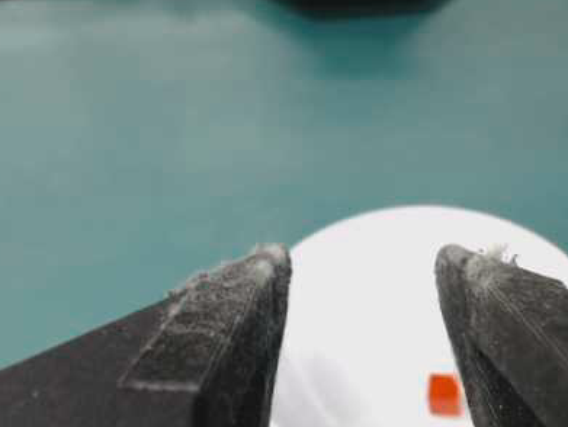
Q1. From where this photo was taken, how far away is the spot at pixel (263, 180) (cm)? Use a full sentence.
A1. The estimated depth of the spot at pixel (263, 180) from the camera is 57.0 cm.

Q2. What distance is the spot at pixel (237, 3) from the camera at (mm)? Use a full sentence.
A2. The spot at pixel (237, 3) lies at roughly 732 mm from the camera.

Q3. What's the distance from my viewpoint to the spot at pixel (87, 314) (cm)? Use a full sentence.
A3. The depth of the spot at pixel (87, 314) is 50.2 cm.

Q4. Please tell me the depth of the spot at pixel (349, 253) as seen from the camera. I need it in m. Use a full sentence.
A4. The spot at pixel (349, 253) appears at a camera distance of 0.439 m.

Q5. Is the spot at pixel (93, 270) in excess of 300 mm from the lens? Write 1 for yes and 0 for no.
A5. 1

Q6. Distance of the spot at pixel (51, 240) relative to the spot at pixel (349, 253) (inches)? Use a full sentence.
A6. Measured in 3D, the distance from the spot at pixel (349, 253) to the spot at pixel (51, 240) is 7.8 in.

